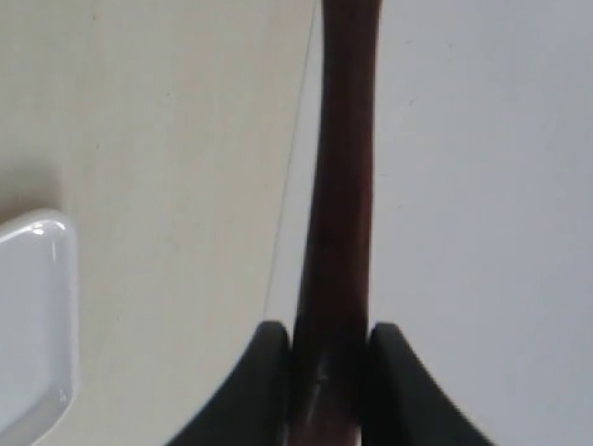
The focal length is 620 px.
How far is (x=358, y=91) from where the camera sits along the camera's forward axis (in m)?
0.11

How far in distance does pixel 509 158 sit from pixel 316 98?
18.3cm

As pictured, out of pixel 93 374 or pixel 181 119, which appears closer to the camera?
pixel 181 119

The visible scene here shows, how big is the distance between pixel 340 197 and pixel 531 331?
471 mm

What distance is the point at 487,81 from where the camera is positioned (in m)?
0.46

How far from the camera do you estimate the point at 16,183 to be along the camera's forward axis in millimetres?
339

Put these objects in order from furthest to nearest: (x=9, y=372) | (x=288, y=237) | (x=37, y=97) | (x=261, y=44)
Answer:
(x=288, y=237), (x=261, y=44), (x=9, y=372), (x=37, y=97)

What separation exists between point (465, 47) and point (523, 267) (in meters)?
0.19

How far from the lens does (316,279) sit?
109 millimetres

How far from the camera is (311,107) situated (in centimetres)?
57.0

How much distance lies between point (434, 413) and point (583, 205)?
421 millimetres

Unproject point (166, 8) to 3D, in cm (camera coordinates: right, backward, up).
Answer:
(-7.7, -37.2, 12.8)

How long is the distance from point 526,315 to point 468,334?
6.2 cm

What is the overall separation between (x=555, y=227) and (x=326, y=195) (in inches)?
16.36

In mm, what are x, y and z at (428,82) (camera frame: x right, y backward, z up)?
(104, -482, 111)

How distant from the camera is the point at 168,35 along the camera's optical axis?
0.38 m

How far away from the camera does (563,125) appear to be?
17.32 inches

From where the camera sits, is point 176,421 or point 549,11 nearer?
point 549,11

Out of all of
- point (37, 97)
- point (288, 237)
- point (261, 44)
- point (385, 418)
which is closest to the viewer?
point (385, 418)

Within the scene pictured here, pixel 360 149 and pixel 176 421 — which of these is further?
pixel 176 421

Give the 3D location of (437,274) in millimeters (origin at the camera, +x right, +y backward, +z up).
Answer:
(128, -557, -46)

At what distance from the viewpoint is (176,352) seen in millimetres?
596

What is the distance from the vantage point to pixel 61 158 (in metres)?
0.36
